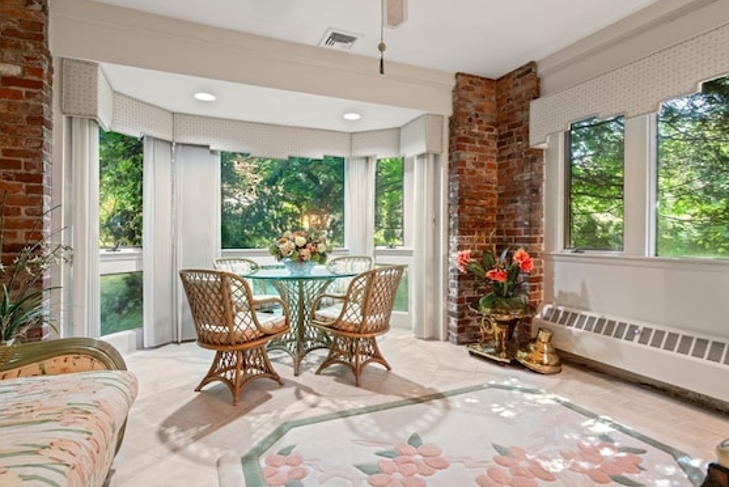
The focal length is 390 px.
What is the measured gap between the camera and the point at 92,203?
2992mm

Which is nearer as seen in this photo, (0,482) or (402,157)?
(0,482)

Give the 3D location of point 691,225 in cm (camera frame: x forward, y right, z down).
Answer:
(263, 224, -12)

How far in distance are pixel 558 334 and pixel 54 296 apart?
3.90 meters

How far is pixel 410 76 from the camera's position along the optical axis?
12.0 feet

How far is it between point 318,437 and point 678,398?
7.91ft

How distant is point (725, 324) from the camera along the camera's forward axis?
238cm

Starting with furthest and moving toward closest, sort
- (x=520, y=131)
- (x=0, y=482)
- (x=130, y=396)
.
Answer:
(x=520, y=131) → (x=130, y=396) → (x=0, y=482)

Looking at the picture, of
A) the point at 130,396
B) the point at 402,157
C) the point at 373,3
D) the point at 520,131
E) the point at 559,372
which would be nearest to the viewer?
the point at 130,396

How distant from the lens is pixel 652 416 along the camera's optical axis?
7.78ft

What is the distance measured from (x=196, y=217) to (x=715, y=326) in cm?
439

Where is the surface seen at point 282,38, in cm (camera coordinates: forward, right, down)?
(316, -68, -170)

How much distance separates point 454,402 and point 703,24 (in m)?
2.89

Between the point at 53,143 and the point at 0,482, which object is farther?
the point at 53,143

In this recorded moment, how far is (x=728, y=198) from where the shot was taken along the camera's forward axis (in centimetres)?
246

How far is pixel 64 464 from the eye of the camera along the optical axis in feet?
3.66

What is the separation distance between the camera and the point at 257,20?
288 centimetres

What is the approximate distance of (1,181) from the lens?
95.3 inches

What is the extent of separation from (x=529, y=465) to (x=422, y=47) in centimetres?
310

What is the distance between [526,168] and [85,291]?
3859 mm

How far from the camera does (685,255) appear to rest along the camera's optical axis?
2658 mm

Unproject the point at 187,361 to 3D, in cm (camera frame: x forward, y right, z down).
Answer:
(343, -155, 103)

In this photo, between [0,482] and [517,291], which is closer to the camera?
[0,482]
